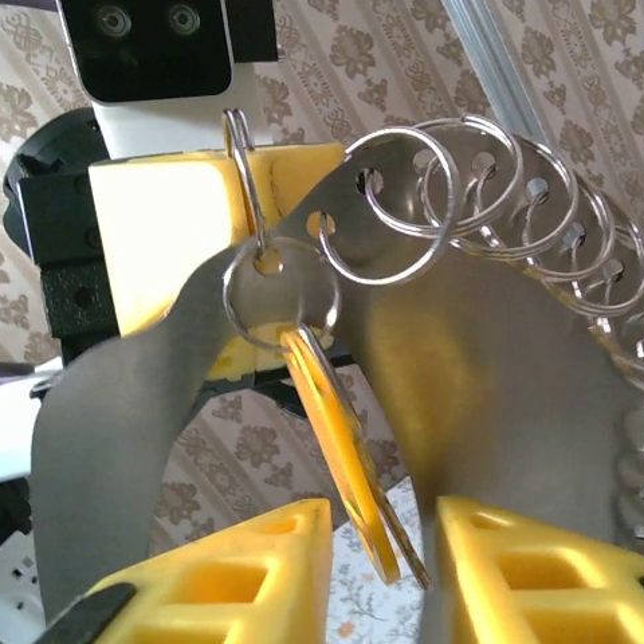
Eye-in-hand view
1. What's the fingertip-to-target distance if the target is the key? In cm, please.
2.7
